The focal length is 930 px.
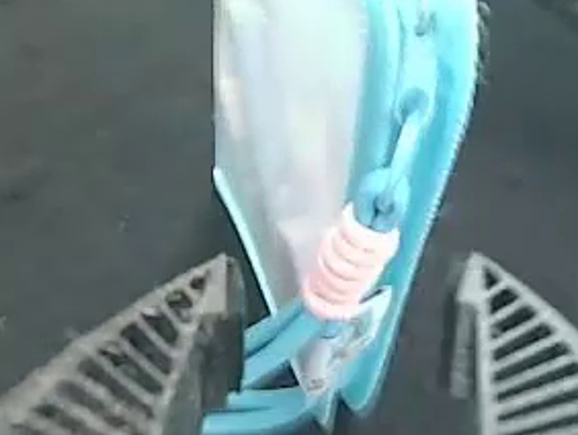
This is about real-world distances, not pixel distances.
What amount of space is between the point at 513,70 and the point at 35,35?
0.24 m

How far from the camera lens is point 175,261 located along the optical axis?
35.9 centimetres

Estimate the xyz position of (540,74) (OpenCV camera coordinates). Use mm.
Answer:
(134, -76, 487)

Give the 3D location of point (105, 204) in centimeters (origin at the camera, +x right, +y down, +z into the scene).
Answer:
(-7.2, -0.5, 36.7)

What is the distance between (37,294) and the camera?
1.107 feet

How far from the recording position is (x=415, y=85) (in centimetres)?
18.8

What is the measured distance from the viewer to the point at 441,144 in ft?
0.64

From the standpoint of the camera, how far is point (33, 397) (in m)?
0.10

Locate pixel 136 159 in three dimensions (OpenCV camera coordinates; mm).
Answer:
(-63, -24, 384)

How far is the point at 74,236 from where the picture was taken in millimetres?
355

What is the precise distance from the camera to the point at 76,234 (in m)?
0.36

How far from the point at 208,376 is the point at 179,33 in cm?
33.1

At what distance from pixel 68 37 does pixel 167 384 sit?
1.092 ft

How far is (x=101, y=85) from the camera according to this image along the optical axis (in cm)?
40.3

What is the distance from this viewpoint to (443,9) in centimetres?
18.1
